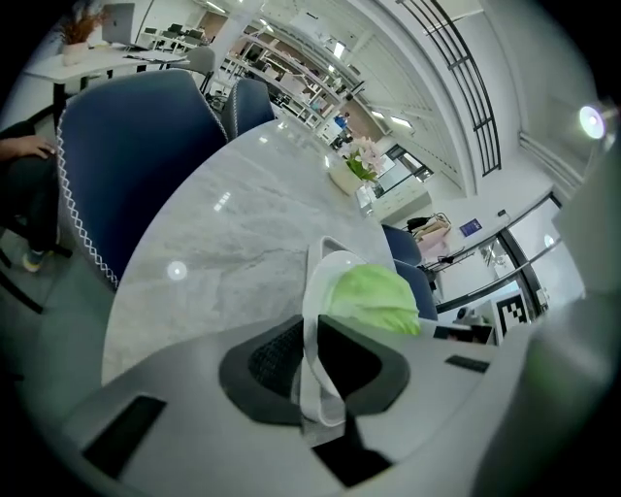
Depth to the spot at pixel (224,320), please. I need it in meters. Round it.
It's roughly 0.12 m from the lens.
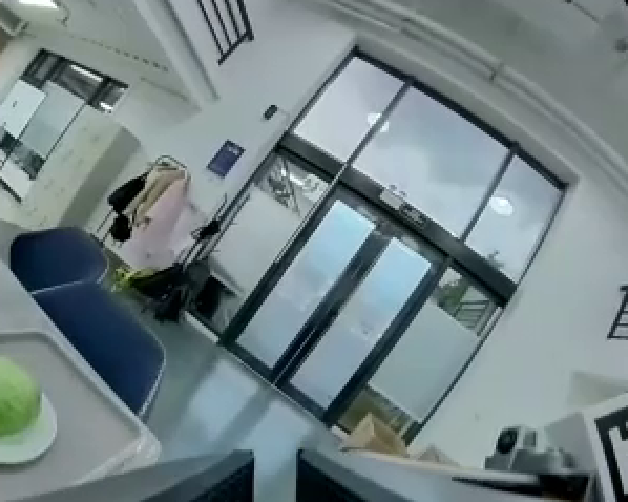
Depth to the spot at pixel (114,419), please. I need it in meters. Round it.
It's roughly 0.36 m from the lens.
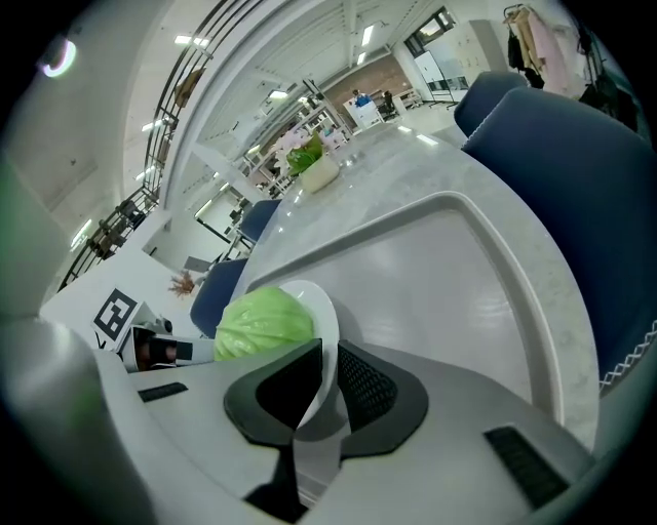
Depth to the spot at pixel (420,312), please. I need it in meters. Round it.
It's roughly 0.10 m from the lens.
